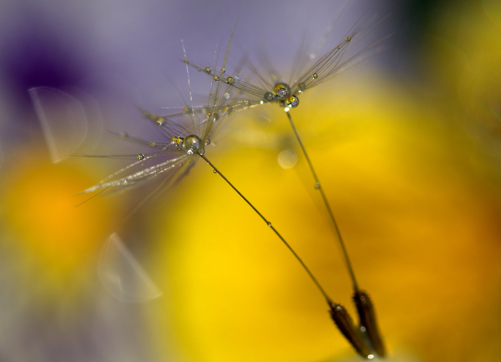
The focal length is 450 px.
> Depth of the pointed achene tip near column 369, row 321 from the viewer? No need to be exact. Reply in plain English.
Measured from the camera, the pointed achene tip near column 369, row 321 is 2 centimeters away.
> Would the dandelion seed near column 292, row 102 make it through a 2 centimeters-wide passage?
yes
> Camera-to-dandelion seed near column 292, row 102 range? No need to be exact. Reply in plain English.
The camera is separated from the dandelion seed near column 292, row 102 by 2 centimeters.
